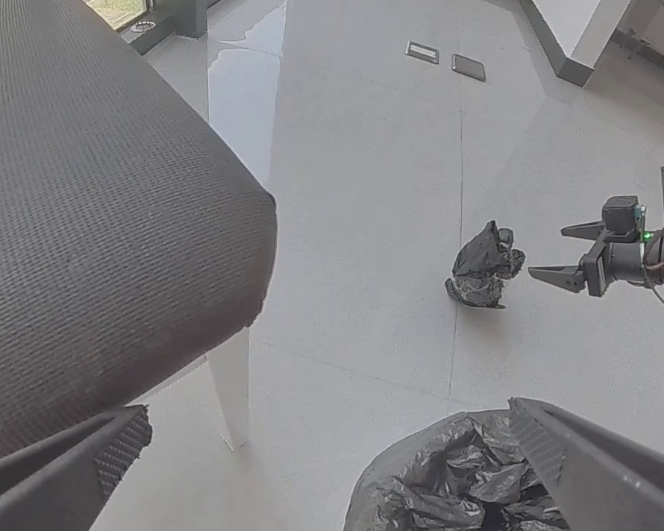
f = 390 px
Camera-to-spot at x=77, y=187 range? No need to be exact.

107 millimetres.

In this picture, how far from the camera is the spot at x=493, y=68? No need to be exact.

1223 millimetres.

What's the range from the camera to the spot at x=427, y=203? No need to be exact.

771 millimetres.

How far away from the viewer does the spot at x=301, y=385 sit? No need to be exact.

532 millimetres.

Which is more close to camera, the spot at x=442, y=65 or the spot at x=143, y=345?

The spot at x=143, y=345.

Estimate how far from the lens the spot at x=348, y=213 is. No need to be exact.

714 millimetres.

